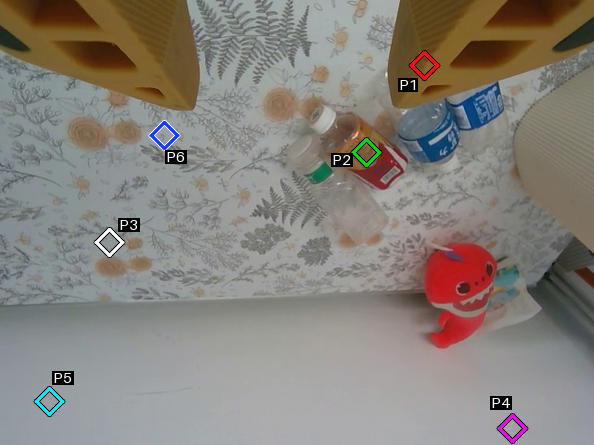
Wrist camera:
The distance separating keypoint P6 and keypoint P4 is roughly 67.9 centimetres.
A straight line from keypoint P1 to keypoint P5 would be 60.7 centimetres long.
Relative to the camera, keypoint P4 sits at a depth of 58.1 centimetres.
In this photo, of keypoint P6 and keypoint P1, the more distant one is keypoint P6.
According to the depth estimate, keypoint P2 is 42.5 centimetres from the camera.
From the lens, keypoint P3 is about 49.1 centimetres away.
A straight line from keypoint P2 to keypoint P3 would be 35.7 centimetres long.
